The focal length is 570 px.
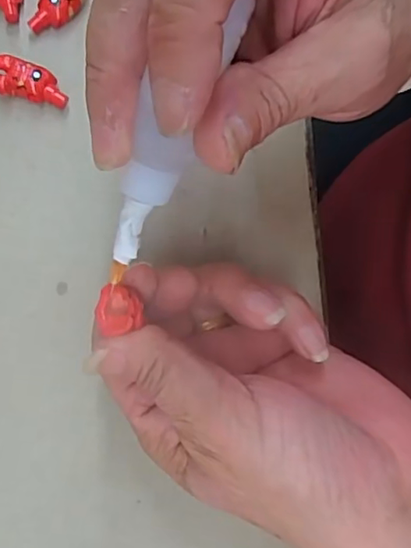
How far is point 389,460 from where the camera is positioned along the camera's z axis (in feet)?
0.62

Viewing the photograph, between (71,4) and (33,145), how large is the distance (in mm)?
74

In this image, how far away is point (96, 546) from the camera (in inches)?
9.07

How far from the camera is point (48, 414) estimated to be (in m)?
0.24

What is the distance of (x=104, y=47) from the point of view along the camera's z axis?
13.8 centimetres

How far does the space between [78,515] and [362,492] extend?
11.6 cm

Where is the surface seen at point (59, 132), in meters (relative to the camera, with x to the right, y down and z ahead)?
(-0.071, -0.069, 0.263)

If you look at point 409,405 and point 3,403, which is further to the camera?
point 3,403

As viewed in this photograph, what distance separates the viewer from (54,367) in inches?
9.45

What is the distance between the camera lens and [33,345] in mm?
241

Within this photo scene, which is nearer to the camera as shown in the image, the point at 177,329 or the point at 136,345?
the point at 136,345

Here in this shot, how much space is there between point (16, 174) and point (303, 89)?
0.513 ft

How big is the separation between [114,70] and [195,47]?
0.082 feet

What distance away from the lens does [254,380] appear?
19.5 centimetres

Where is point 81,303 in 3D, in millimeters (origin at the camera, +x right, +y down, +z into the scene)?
(-56, 13, 248)

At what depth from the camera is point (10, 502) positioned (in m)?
0.23

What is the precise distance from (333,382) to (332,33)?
0.12m

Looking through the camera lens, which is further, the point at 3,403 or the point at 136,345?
the point at 3,403

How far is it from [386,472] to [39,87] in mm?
210

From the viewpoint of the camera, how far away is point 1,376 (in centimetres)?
23.7

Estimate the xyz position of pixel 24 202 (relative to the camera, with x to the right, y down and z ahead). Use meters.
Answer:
(-0.085, -0.034, 0.255)
